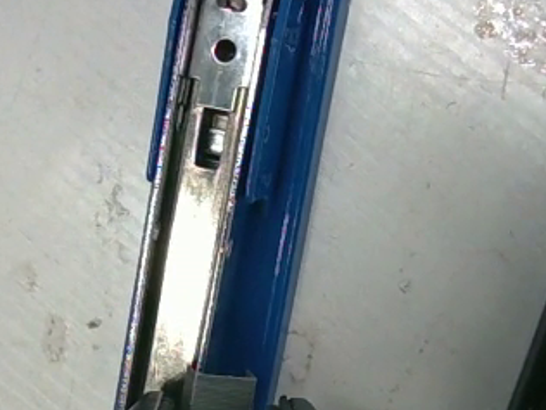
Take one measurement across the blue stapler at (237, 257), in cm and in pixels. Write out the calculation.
True size: about 3.4 cm
Edge pixels: (142, 245), (298, 266)
Size in the image = sqrt((298 - 142)^2 + (266 - 245)^2) = 157 px
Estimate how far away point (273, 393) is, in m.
0.17
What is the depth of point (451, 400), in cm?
16.2
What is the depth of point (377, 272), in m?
0.16
